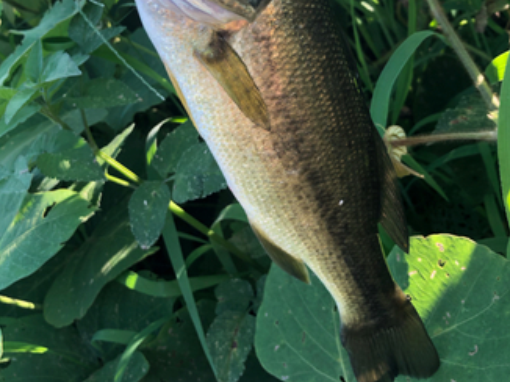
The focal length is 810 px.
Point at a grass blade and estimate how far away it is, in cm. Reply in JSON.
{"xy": [185, 282], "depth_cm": 54.5}
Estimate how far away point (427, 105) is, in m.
0.650
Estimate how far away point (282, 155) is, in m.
0.385
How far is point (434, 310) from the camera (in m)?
0.458
